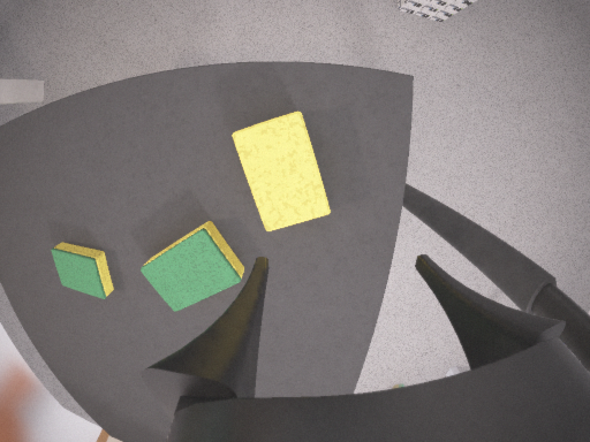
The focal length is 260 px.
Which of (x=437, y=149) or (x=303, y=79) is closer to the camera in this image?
(x=303, y=79)

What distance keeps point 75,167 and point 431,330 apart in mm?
1988

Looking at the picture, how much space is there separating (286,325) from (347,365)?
131mm

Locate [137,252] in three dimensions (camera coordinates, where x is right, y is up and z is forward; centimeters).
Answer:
(-19.7, -4.0, 27.7)

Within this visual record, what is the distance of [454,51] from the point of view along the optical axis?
92.0cm

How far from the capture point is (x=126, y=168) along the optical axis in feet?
0.790

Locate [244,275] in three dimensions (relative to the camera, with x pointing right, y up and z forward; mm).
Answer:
(-58, -63, 286)

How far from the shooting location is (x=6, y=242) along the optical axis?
0.277m

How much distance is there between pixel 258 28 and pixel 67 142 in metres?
1.043

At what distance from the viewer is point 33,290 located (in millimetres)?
314

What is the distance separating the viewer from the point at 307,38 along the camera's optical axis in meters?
0.938

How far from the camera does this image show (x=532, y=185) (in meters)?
1.154

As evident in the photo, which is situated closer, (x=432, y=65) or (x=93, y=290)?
(x=93, y=290)

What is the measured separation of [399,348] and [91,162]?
1932mm

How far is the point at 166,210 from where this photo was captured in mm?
258

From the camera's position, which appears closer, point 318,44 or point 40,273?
point 40,273

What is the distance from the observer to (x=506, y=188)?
1166 mm
